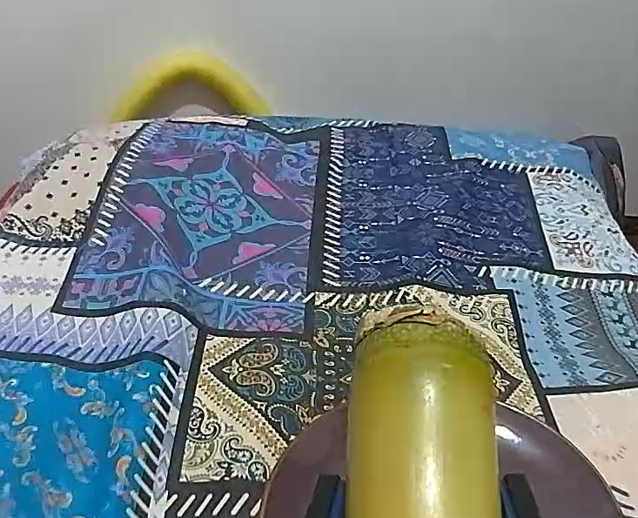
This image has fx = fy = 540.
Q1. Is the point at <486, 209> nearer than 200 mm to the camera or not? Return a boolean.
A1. false

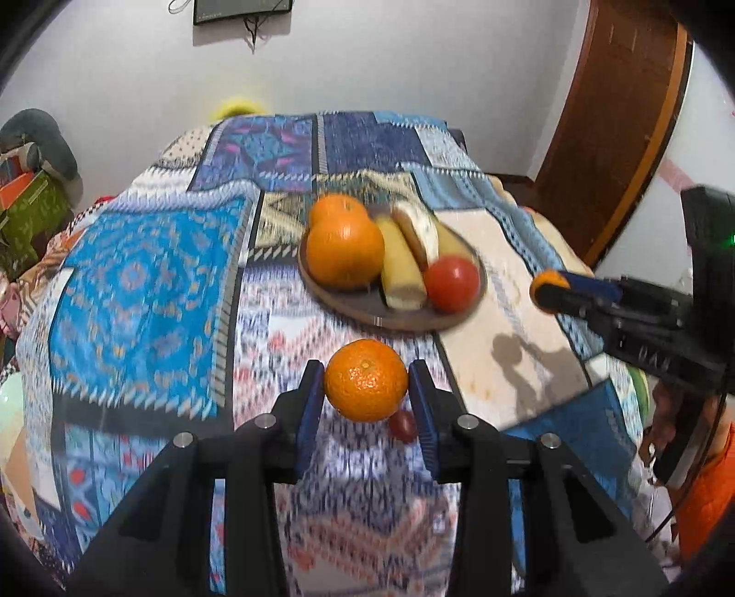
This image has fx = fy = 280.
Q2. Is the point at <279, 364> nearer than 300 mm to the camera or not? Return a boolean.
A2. true

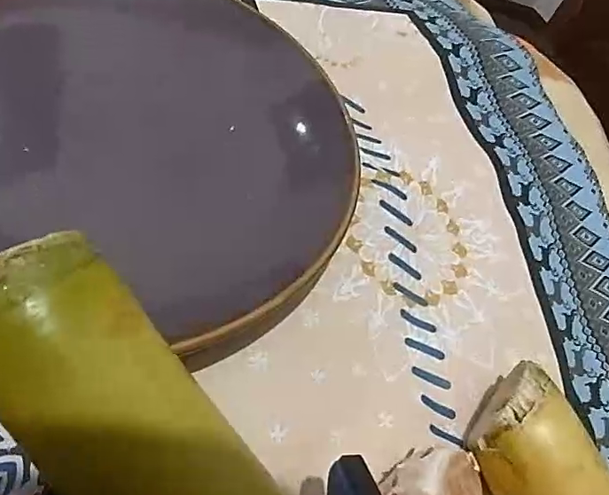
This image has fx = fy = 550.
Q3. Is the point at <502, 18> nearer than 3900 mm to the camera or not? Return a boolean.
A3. true

